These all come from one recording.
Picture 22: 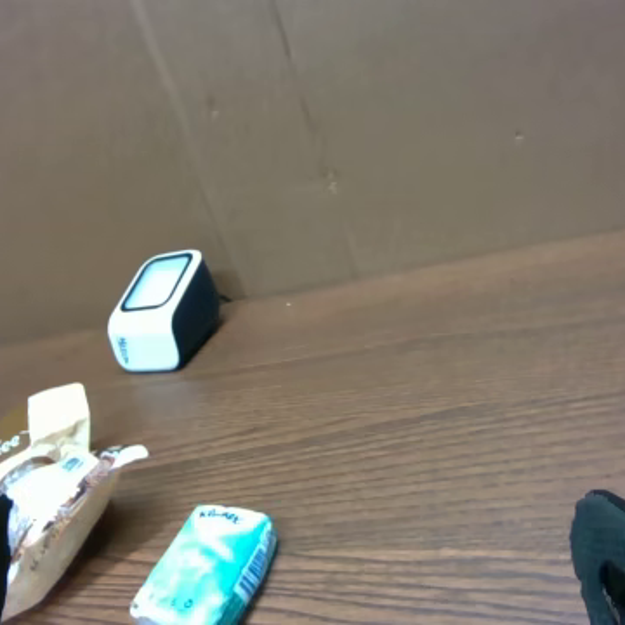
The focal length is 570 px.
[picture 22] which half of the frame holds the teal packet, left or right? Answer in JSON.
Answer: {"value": "left"}
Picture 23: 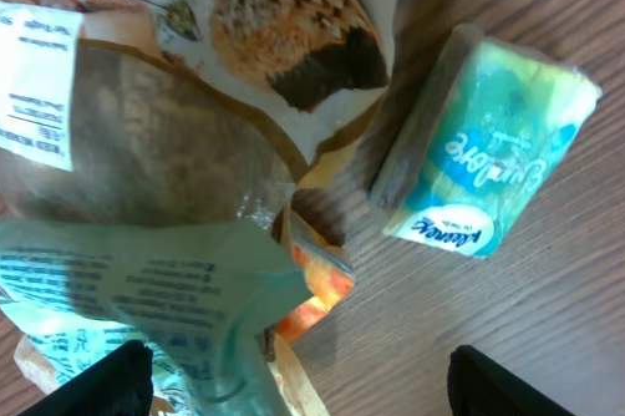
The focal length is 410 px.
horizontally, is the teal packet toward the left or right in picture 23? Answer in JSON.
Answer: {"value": "right"}
